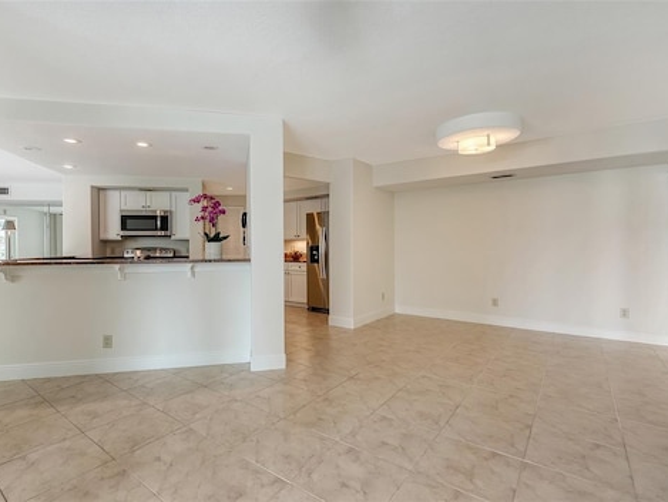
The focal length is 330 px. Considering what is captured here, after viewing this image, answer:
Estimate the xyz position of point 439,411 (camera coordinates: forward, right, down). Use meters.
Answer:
(2.46, 0.74, 1.16)

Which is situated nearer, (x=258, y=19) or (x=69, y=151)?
(x=258, y=19)

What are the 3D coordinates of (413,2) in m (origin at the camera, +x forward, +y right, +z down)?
(1.76, 0.40, -1.30)

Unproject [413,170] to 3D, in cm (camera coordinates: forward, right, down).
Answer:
(504, 114, -120)

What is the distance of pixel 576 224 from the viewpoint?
15.6 ft

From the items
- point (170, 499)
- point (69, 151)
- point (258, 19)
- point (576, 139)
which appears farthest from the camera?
point (576, 139)

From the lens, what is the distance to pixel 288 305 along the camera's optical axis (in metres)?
6.62

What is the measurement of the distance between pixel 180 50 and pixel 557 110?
3361 millimetres

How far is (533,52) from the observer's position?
7.60 ft

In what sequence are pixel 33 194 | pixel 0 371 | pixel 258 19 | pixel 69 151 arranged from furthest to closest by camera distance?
pixel 33 194 > pixel 69 151 > pixel 0 371 > pixel 258 19

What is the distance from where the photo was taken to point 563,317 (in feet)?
15.9

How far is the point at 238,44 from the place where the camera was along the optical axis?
2.00 meters

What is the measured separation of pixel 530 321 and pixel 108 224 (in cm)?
671

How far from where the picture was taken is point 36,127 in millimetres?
2590

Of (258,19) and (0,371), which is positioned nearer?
(258,19)

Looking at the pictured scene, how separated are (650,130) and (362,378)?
12.9 ft

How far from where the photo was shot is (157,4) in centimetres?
162

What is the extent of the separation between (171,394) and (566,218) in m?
5.25

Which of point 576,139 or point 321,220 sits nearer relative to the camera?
point 576,139

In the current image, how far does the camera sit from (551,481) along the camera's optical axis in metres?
1.79

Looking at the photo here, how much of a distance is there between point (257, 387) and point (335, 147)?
3042 millimetres

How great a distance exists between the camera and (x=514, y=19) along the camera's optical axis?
196 cm

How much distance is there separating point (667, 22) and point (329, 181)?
3543 millimetres
